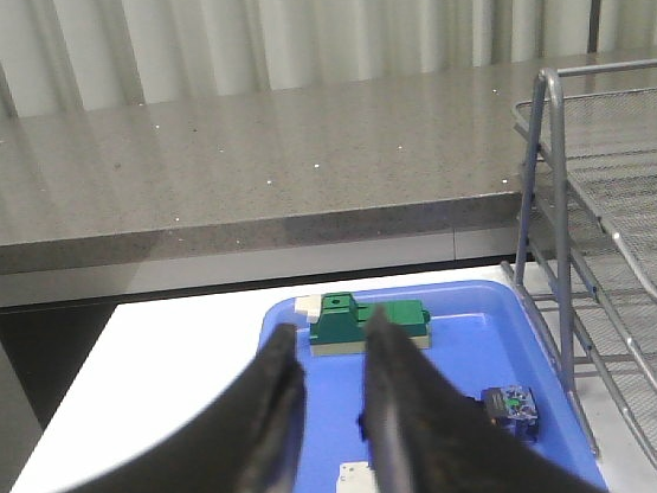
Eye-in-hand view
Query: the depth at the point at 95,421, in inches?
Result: Estimated at 21.8in.
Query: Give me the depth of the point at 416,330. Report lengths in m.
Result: 0.569m from the camera.
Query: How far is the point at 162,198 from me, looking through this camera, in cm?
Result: Approximately 76.1cm.
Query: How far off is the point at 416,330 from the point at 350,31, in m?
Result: About 0.794m, straight-line.
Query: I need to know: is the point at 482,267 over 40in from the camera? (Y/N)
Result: N
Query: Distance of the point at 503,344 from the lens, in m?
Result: Maybe 0.563m.
